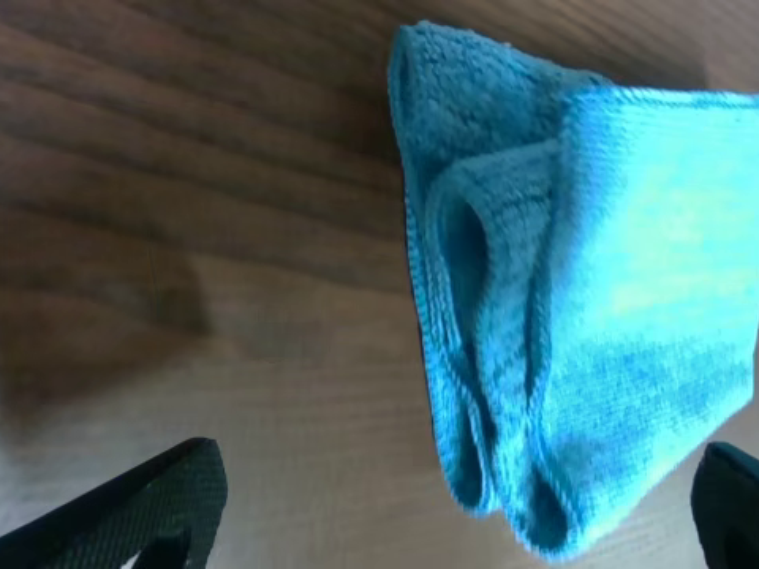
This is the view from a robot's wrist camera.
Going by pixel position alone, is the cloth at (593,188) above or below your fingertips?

above

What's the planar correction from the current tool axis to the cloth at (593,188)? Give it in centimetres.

3.7 cm to the right, 3.6 cm up

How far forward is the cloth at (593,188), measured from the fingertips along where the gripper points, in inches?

2.4 in

